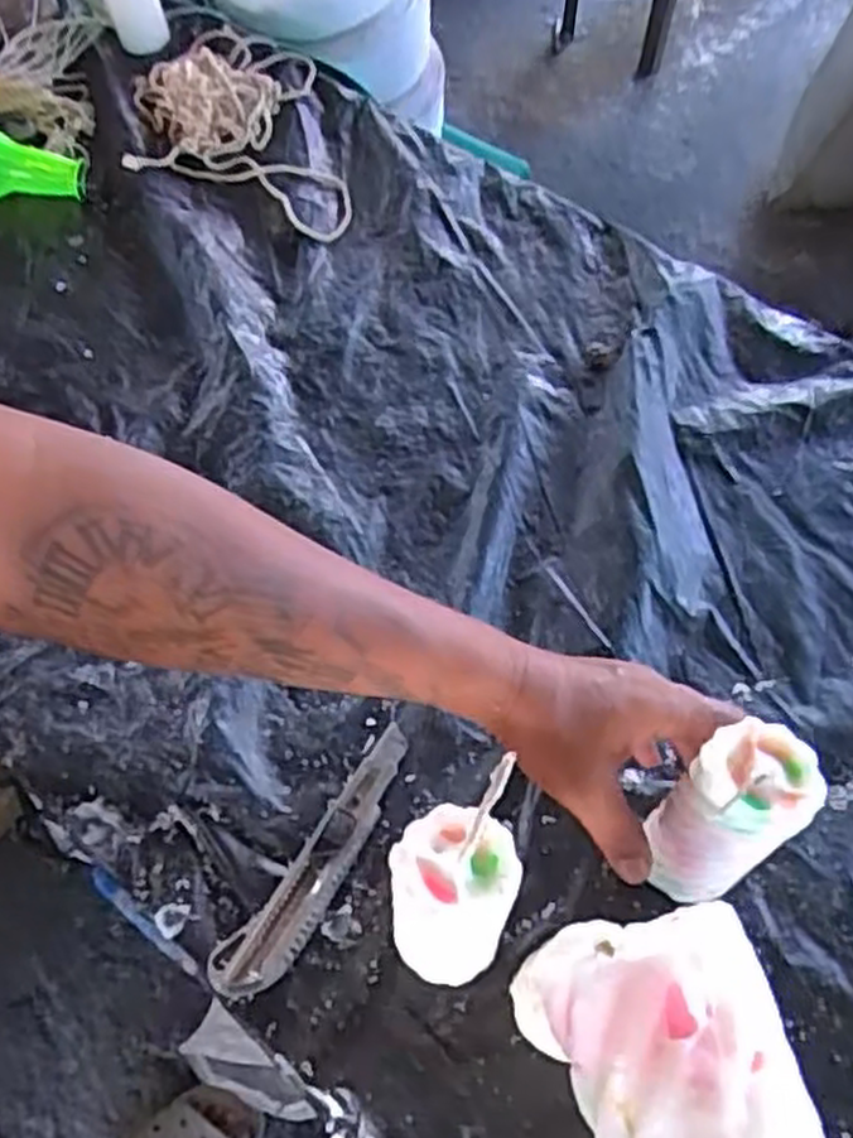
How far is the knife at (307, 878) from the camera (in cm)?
51.9
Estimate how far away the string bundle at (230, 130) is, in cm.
81.5
